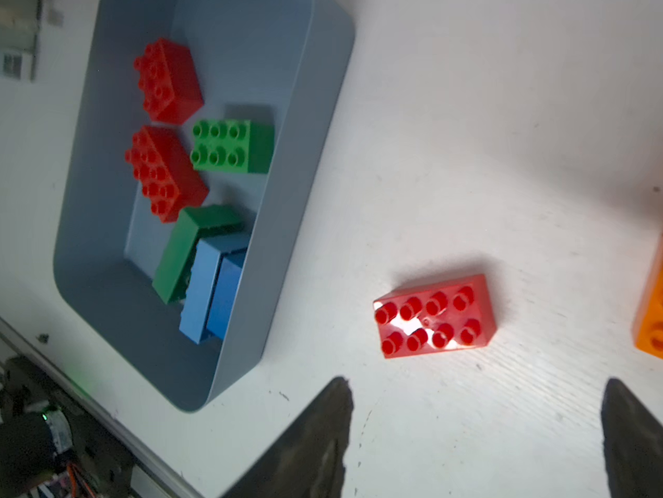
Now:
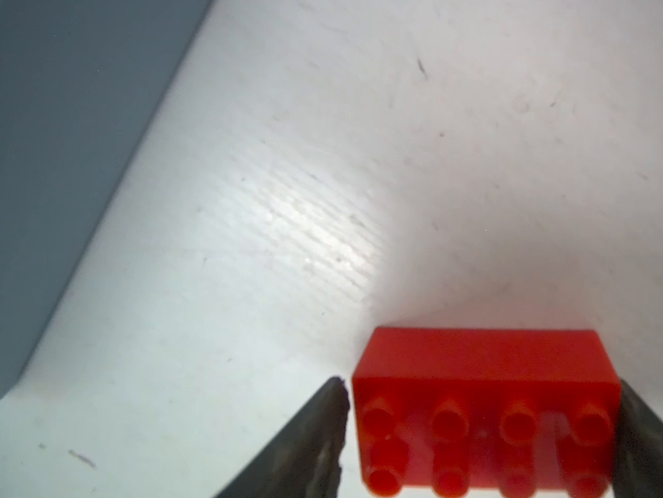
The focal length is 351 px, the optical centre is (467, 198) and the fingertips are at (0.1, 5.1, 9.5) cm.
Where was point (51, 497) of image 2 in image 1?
[273, 421]
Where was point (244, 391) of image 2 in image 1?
[339, 342]
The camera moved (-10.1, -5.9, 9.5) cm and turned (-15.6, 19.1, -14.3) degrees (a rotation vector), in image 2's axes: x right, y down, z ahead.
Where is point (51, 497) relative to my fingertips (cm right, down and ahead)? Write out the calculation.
In image 1: (273, 421)
Lens distortion: small
Corrected for the turn = (273, 421) rotated by (15.6, -19.1, 14.3) degrees = (67, 273)
Parallax in y = 273 − 497 = -224 px
Pixels from centre = 273 − 198 = 75 px
Depth = (focal length × move down − pixels from centre × move ahead) ÷ parallax = (351 × (-5.9) − 75 × 9.5) ÷ (-224) = (-2070.9 − 712.5) ÷ (-224) = -2783.4 ÷ (-224) = 12.4 cm
Right of the camera ≈ -14.7 cm
Down from the camera ≈ 9.8 cm
Offset = (right, down, depth) − fingertips = (-14.7, 9.8, 12.4) − (0.1, 5.1, 9.5) = (-14.8, 4.7, 2.9) cm
Between the fingers? no
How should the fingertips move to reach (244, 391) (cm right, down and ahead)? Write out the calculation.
In image 1: (339, 342)
Lens distortion: small
Corrected for the turn = (339, 342) rotated by (15.6, -19.1, 14.3) degrees = (170, 202)
Parallax in y = 202 − 391 = -189 px
Pixels from centre = 202 − 198 = 4 px
Depth = (focal length × move down − pixels from centre × move ahead) ÷ parallax = (351 × (-5.9) − 4 × 9.5) ÷ (-189) = (-2070.9 − 38) ÷ (-189) = -2108.9 ÷ (-189) = 11.2 cm
Right of the camera ≈ -7.2 cm
Down from the camera ≈ 5.8 cm
Offset = (right, down, depth) − fingertips = (-7.2, 5.8, 11.2) − (0.1, 5.1, 9.5) = (-7.3, 0.7, 1.7) cm
Between the fingers? no
